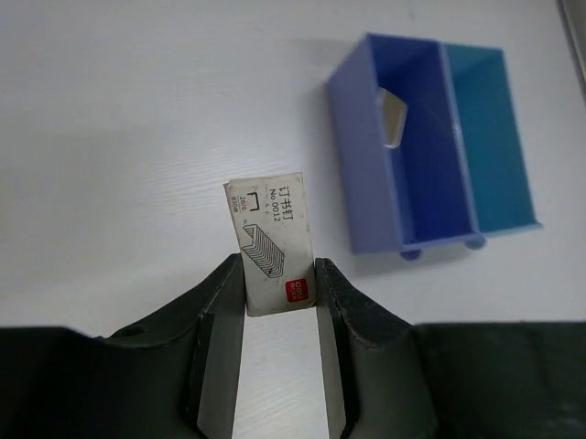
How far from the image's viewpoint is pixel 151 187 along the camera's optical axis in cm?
26.7

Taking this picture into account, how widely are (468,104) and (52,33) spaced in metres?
0.360

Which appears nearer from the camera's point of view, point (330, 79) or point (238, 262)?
point (238, 262)

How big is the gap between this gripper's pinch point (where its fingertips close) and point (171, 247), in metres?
0.146

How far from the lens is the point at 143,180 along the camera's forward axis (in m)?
0.265

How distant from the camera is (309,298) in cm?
14.4

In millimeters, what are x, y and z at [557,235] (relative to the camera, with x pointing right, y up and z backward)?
(314, -13, -425)

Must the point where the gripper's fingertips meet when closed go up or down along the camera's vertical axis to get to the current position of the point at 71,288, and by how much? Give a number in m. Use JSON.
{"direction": "down", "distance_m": 0.027}

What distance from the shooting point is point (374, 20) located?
0.365 m

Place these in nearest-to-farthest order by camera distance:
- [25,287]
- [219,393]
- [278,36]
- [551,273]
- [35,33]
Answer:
[219,393] < [25,287] < [35,33] < [278,36] < [551,273]

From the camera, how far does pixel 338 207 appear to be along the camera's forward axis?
32.1 cm

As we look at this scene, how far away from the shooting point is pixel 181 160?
0.277m

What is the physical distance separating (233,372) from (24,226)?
204 mm

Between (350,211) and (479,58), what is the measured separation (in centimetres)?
19.0

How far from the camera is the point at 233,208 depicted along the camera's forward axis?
0.148 meters

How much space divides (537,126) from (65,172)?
1.650 feet

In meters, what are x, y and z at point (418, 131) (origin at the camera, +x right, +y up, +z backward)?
(0.110, 0.084, -0.319)

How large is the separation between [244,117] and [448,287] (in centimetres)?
25.4

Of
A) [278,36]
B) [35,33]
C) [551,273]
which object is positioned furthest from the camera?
[551,273]

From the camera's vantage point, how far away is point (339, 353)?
77mm

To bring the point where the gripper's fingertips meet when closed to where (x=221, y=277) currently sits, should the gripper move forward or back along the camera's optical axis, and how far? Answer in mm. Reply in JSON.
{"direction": "back", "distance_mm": 34}

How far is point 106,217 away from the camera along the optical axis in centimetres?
25.3

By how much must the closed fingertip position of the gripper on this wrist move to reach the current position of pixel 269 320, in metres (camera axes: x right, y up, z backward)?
(-0.015, -0.061, -0.137)

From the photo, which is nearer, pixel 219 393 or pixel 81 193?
pixel 219 393

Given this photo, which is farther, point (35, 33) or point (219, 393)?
point (35, 33)

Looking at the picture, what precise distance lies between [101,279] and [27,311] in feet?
0.153

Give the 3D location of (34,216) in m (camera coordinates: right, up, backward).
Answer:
(-0.175, 0.006, -0.238)
